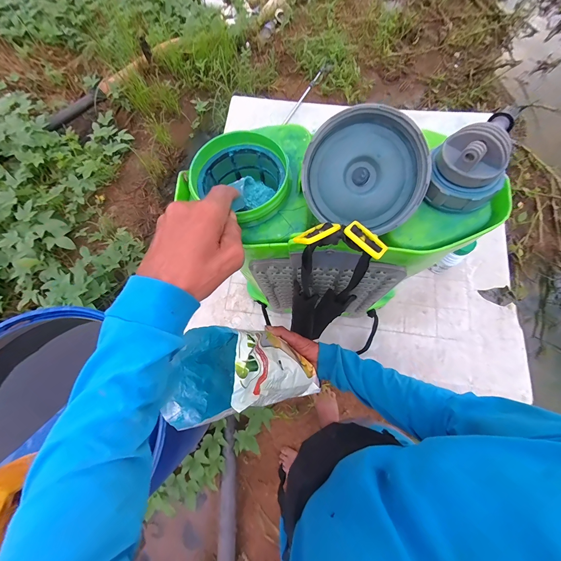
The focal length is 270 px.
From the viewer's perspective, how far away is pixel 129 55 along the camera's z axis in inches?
70.38

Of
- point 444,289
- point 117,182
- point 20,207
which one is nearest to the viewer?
point 444,289

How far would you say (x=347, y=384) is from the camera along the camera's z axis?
476 millimetres

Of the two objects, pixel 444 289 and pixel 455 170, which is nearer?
pixel 455 170

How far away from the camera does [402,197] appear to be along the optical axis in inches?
11.79

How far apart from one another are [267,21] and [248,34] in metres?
0.163

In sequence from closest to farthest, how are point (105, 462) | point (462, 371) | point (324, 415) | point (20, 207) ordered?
1. point (105, 462)
2. point (462, 371)
3. point (324, 415)
4. point (20, 207)

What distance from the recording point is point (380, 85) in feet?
5.943

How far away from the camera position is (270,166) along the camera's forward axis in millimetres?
358

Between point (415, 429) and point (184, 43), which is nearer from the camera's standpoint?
point (415, 429)

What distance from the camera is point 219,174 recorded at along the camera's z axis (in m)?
0.370

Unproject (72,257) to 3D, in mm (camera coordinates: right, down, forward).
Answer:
(-1188, -133, 1538)

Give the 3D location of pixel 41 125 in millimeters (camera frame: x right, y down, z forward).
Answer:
(-1428, -924, 1608)

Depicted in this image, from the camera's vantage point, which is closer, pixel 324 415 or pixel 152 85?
pixel 324 415

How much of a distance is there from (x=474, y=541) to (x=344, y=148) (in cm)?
34.0

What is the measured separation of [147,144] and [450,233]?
1.876 m

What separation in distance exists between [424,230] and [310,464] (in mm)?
411

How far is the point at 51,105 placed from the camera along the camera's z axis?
74.30 inches

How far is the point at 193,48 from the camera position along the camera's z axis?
5.845 ft

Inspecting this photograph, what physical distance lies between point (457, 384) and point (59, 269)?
1.707 m

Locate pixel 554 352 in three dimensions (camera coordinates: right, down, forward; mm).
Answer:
(1358, 359, 1339)

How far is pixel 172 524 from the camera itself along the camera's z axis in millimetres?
1214

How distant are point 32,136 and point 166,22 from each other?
3.930ft
